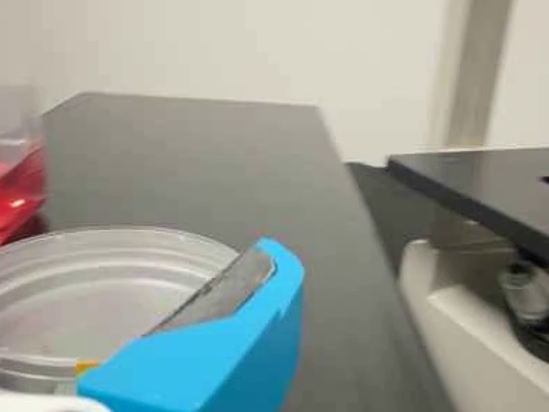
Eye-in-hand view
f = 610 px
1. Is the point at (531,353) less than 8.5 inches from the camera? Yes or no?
no
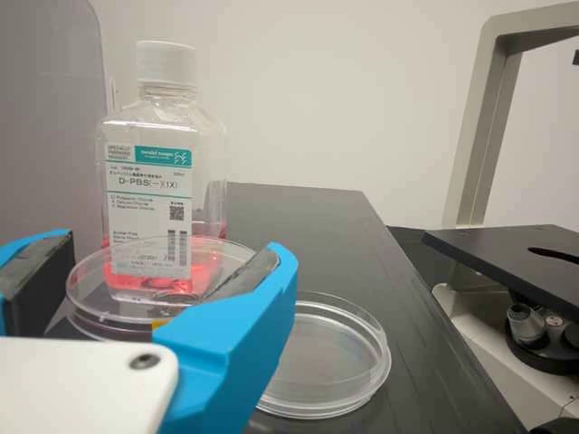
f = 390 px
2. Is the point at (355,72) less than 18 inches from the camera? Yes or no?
no
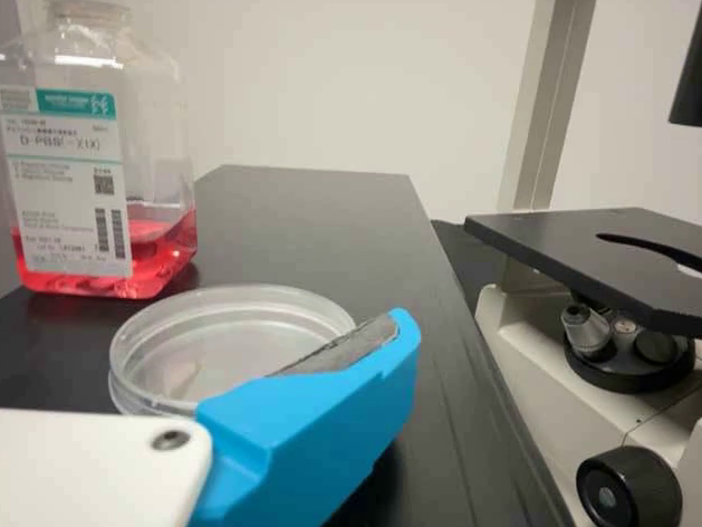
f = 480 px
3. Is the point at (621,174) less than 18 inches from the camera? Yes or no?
no
